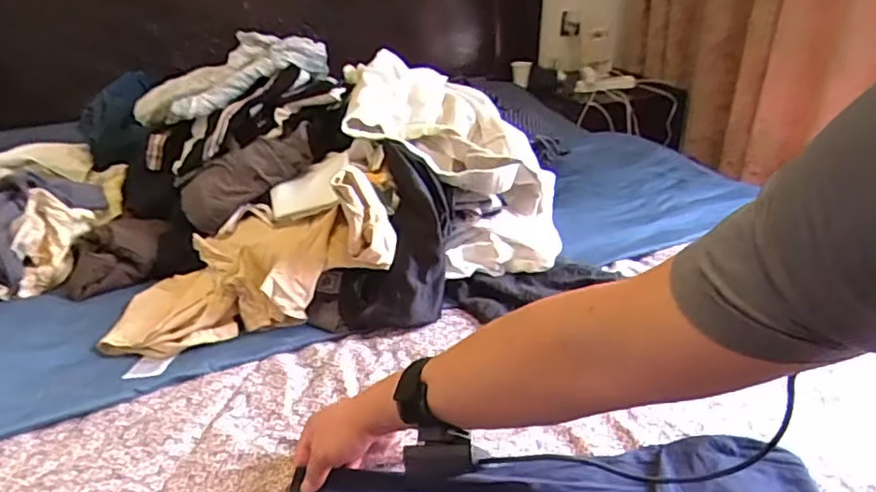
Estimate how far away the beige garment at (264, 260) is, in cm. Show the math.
Edges: (96, 345), (382, 219)
Real size ~ 41.2 cm
Size in pixels = sqrt((382 - 96)**2 + (345 - 219)**2) = 313 px
Focal length ~ 600 px
Distance = focal length * real size / size in pixels = 600 * 41.2 / 313 = 79.0 cm
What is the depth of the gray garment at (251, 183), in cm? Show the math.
Edges: (184, 216), (306, 131)
Real size ~ 22.0 cm
Size in pixels = sqrt((306 - 184)**2 + (216 - 131)**2) = 149 px
Distance = focal length * real size / size in pixels = 600 * 22.0 / 149 = 88.6 cm
